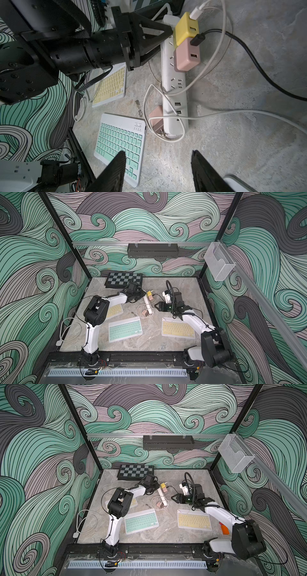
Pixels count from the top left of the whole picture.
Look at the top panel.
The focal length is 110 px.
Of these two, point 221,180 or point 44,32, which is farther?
point 44,32

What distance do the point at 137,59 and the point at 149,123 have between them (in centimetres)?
13.2

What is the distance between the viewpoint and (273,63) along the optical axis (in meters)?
0.158

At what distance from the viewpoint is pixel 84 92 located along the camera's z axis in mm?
620

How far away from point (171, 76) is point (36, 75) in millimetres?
211

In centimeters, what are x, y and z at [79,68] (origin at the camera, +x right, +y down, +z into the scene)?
(-13.6, -4.4, 19.0)

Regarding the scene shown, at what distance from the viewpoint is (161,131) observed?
0.243 meters

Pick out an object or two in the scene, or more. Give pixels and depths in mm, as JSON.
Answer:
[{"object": "loose pink charger", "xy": [157, 120], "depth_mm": 232}, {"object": "white power strip", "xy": [174, 99], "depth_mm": 199}]

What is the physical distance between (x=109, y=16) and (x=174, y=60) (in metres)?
0.134

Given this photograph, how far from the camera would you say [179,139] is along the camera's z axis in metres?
0.215

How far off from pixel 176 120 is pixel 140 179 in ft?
0.588

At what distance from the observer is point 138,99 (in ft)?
1.066

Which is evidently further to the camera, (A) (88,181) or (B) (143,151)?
(A) (88,181)

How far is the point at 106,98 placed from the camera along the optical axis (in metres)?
0.442

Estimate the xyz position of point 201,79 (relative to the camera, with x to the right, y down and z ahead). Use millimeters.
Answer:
(91, -28, 218)

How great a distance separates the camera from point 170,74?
0.680ft

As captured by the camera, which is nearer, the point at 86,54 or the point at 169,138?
the point at 86,54

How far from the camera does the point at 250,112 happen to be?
0.163m
